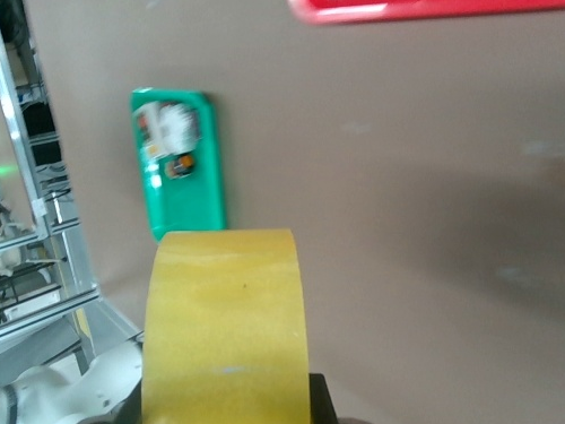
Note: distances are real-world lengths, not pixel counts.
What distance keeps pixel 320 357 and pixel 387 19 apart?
51.2 centimetres

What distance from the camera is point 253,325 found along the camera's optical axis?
0.411 feet

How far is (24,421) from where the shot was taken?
0.752 meters

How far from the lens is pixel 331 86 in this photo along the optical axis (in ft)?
1.819

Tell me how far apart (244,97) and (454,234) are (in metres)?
0.370

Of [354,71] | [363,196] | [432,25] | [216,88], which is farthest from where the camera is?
[216,88]

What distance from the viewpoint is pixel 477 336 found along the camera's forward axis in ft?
1.645

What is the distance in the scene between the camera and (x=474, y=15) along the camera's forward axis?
1.363 ft

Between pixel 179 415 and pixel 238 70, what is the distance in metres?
0.614

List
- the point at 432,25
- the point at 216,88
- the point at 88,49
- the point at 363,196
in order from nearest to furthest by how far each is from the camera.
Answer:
the point at 432,25, the point at 363,196, the point at 216,88, the point at 88,49

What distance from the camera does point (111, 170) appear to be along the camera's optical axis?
114.2cm

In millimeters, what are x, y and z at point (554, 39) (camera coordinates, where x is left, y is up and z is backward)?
(-225, 143, -376)

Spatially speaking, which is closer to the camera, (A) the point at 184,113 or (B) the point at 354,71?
(B) the point at 354,71

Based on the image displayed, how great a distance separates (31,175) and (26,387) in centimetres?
141.0

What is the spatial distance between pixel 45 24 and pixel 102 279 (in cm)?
80.6

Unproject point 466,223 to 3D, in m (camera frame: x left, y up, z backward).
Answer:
(-0.197, -0.013, -0.475)

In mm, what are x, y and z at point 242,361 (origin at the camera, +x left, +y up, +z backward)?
(11, -42, -120)

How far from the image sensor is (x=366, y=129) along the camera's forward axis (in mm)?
534

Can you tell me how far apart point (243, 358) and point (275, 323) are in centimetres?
1.3

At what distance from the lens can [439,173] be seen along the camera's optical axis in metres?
0.481

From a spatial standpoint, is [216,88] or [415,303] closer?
[415,303]

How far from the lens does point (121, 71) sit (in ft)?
3.085
